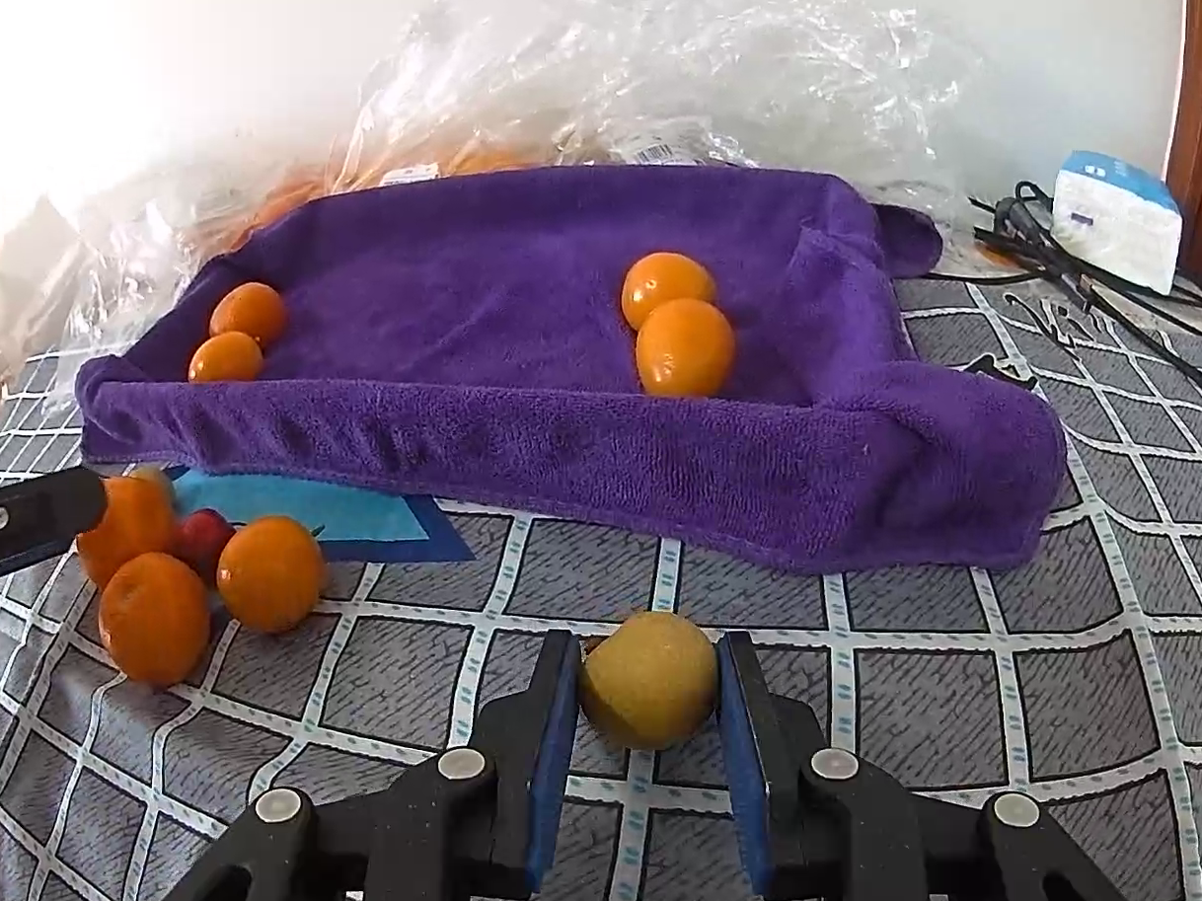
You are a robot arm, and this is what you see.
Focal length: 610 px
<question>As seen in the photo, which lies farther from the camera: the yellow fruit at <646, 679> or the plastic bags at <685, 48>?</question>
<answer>the plastic bags</answer>
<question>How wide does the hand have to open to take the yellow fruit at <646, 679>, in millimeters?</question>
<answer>27 millimeters</answer>
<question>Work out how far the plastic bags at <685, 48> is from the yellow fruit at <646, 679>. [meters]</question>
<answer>0.392 meters</answer>
